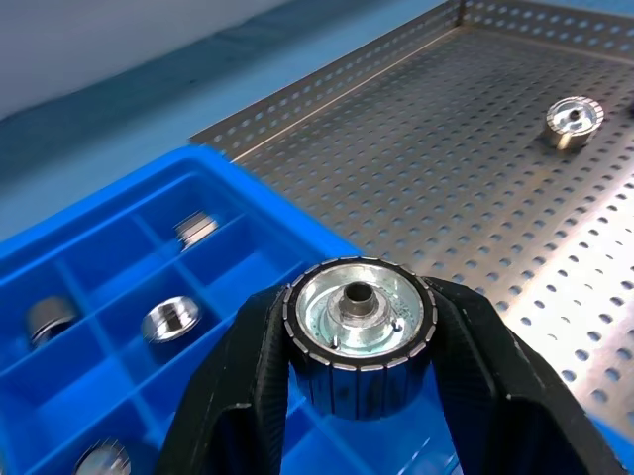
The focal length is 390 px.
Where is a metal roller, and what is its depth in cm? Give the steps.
Pixel: (360, 314)
Opposite edges: (360, 257), (360, 419)
Size in pixels = 419 − 257 = 162 px
Physical size ≈ 4.0 cm
Depth = focal length × physical size ÷ size in pixels = 390 × 4.0 ÷ 162 = 9.6 cm
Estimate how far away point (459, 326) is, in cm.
7.6
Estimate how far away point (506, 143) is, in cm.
35.7
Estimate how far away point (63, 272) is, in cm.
24.3
